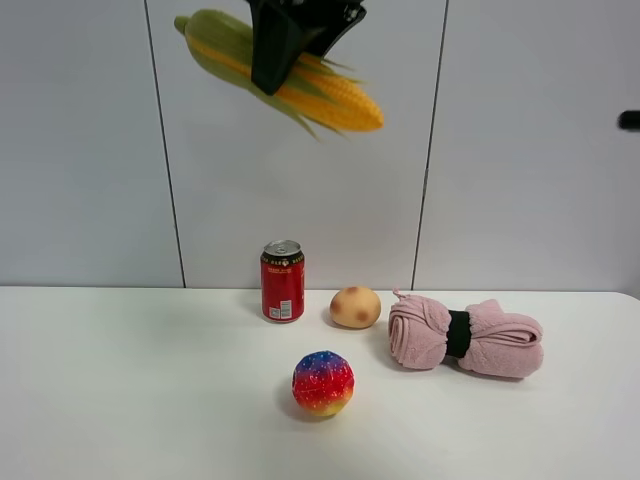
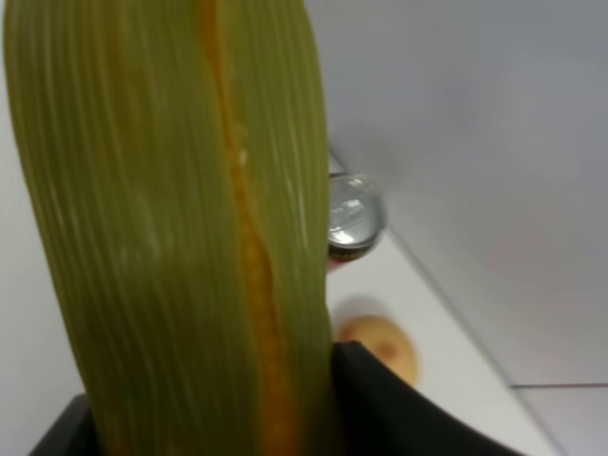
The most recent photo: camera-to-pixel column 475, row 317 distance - 494 millimeters
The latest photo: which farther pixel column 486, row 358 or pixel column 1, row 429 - Pixel column 486, row 358
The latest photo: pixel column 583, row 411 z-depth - 492 millimeters
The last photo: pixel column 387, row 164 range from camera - 513 millimeters
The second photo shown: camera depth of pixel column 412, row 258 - 497 millimeters
